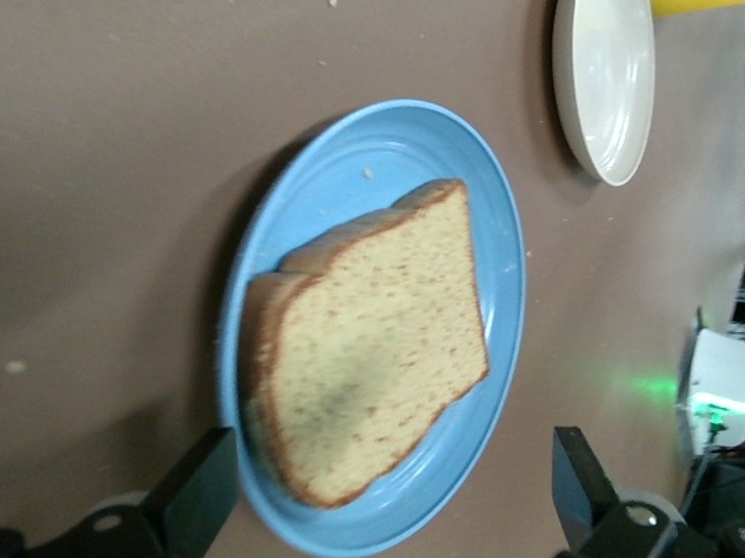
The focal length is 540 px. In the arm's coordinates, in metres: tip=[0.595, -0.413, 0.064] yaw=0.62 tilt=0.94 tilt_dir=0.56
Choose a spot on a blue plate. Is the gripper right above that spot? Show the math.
Blue plate: pixel (388, 148)
Going straight down, the gripper lands at: (292, 398)
Error right in the picture: about 0.077 m
Error up in the picture: about 0.091 m
Picture right, in the arm's axes = (cos(yaw), sin(yaw)) = (cos(0.62), sin(0.62)) = (0.814, 0.581)
Picture up, in the arm's axes = (-sin(yaw), cos(yaw)) = (-0.581, 0.814)
Move = error right * picture right + error up * picture up = 0.077 * (0.814, 0.581) + 0.091 * (-0.581, 0.814) = (0.010, 0.119) m
New position = tip + move = (0.595, -0.413) + (0.010, 0.119) = (0.605, -0.294) m
Distance to move = sqrt(0.010^2 + 0.119^2) = 0.119 m
Lined up (within 0.02 m)? 0.119 >= 0.02, so no
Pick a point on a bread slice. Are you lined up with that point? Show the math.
Bread slice: pixel (363, 336)
Going straight down, the gripper lands at: (292, 398)
Error right in the picture: about 0.039 m
Error up in the picture: about 0.013 m
Picture right, in the arm's axes = (cos(yaw), sin(yaw)) = (cos(0.62), sin(0.62)) = (0.814, 0.581)
Picture up, in the arm's axes = (-sin(yaw), cos(yaw)) = (-0.581, 0.814)
Move = error right * picture right + error up * picture up = 0.039 * (0.814, 0.581) + 0.013 * (-0.581, 0.814) = (0.024, 0.033) m
New position = tip + move = (0.595, -0.413) + (0.024, 0.033) = (0.619, -0.380) m
Distance to move = sqrt(0.024^2 + 0.033^2) = 0.041 m
Lined up (within 0.02 m)? 0.041 >= 0.02, so no
